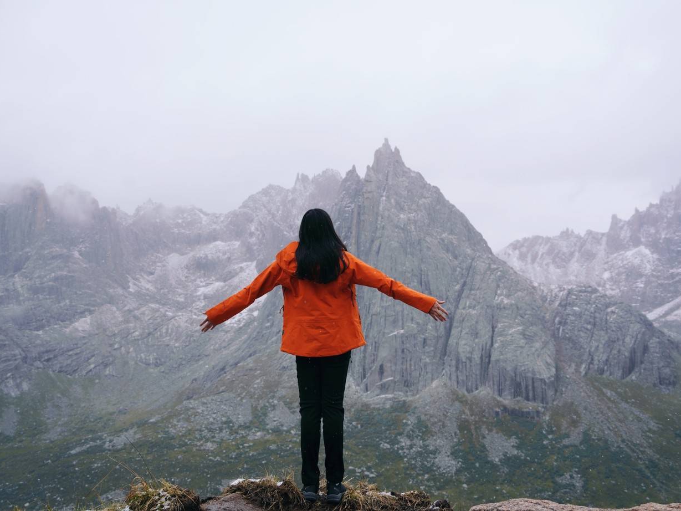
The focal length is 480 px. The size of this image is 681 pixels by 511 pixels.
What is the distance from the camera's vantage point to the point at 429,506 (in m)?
9.13

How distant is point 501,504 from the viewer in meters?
8.89

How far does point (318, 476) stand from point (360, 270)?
4234 millimetres

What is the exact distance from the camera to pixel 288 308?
395 inches

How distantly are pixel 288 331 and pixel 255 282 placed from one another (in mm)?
1235

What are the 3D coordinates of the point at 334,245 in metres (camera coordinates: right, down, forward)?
(-0.11, -0.19, 9.81)

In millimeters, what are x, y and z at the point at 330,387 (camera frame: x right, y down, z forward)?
(-200, 2656, 9586)

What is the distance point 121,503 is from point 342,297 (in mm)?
5338

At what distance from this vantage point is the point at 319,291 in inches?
385

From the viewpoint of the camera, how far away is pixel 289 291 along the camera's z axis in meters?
10.1

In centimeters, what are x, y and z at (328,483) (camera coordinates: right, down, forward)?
(-23, 451, 942)

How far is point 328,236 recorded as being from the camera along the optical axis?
32.2 ft

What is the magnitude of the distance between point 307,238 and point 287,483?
15.9ft

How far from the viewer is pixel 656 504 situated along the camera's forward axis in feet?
26.8

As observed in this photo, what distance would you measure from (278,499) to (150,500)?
7.34 feet

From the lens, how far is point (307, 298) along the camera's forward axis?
9.80m

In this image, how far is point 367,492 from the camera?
368 inches

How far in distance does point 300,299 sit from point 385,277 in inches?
71.4
